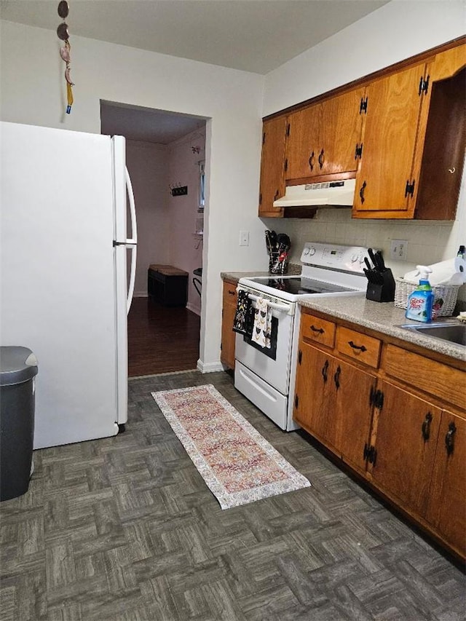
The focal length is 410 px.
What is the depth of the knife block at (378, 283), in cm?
240.4
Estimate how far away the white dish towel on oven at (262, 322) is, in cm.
272.3
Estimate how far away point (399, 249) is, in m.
2.547
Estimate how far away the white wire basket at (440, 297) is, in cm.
207.0
